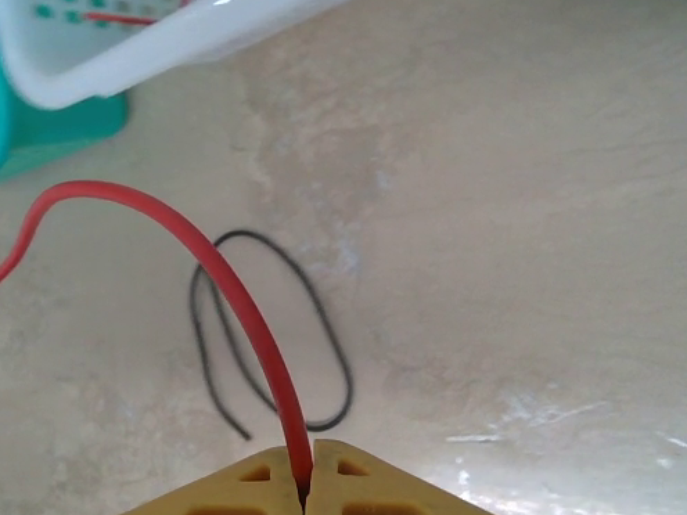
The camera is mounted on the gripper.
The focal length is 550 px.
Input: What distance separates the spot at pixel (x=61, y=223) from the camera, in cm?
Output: About 40.7 cm from the camera.
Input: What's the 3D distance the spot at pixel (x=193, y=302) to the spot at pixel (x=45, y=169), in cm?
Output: It's about 18.1 cm.
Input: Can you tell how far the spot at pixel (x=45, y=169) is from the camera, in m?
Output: That's 0.412 m.
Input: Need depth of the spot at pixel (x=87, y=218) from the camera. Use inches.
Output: Somewhere near 15.3 in.
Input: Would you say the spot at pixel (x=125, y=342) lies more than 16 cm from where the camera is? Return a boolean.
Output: true
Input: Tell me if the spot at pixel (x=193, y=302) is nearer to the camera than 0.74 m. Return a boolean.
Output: true
